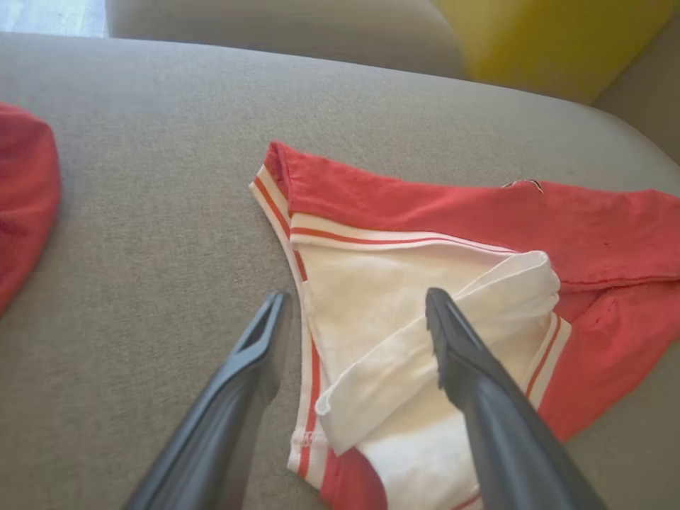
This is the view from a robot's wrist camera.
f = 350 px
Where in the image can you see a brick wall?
I don't see any brick wall in this image.
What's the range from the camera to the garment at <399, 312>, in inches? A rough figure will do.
Close to 7 in.
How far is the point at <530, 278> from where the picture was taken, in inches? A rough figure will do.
Roughly 7 in.
